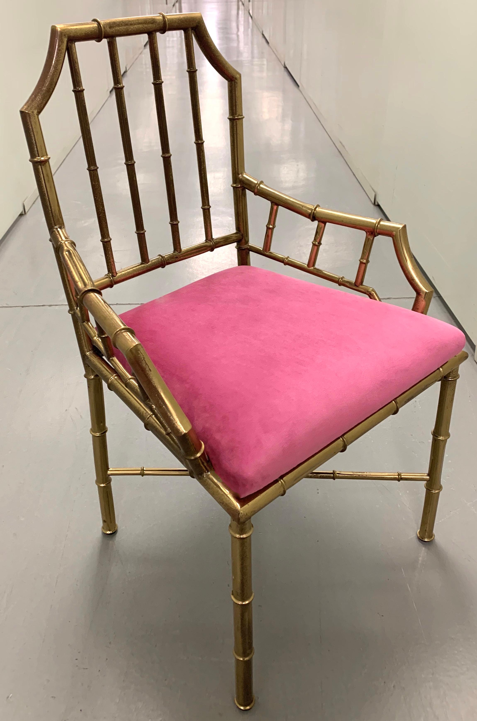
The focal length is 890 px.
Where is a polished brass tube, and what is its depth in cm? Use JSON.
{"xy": [89, 157], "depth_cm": 143.9}
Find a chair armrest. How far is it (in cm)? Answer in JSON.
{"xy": [348, 223], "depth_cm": 152.9}
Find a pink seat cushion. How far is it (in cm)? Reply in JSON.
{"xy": [283, 364], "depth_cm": 132.8}
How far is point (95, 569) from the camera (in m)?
1.67
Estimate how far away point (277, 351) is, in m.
1.36
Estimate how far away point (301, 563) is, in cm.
166.9
